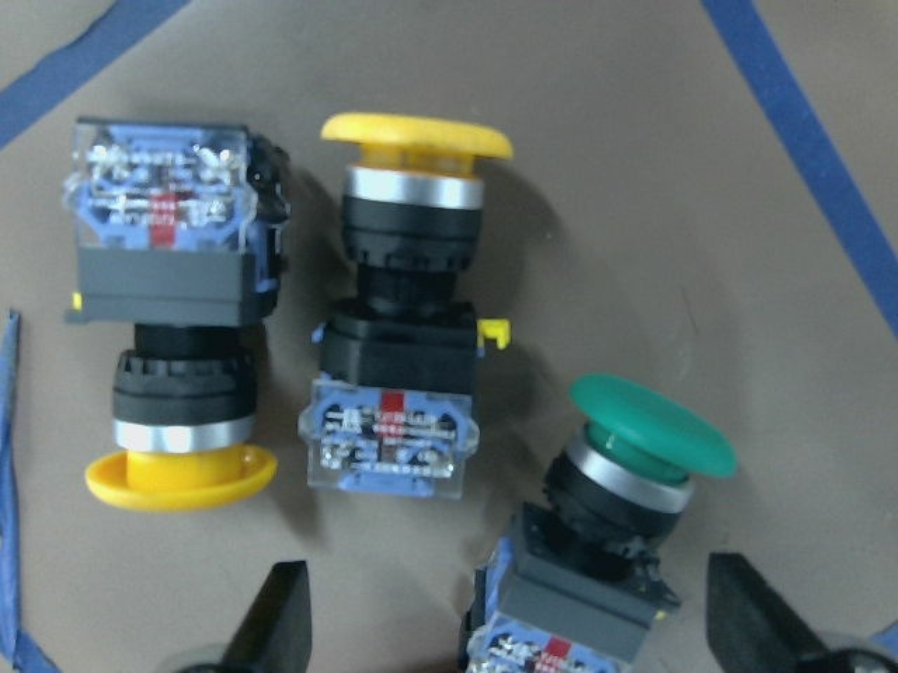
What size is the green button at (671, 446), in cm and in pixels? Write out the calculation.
Real size ≈ 3.5 cm
Opposite edges: (571, 396), (729, 475)
Size in pixels = √((729 - 571)² + (475 - 396)²) = 177 px
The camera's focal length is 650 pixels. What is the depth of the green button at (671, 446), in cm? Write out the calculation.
Depth = focal length · real size / size in pixels = 650 · 3.5 / 177 = 12.9 cm
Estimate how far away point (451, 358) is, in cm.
13.0
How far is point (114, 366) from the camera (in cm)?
16.2
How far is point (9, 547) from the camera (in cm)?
16.9
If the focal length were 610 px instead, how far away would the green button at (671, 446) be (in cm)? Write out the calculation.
Depth = focal length · real size / size in pixels = 610 · 3.5 / 177 = 12.1 cm
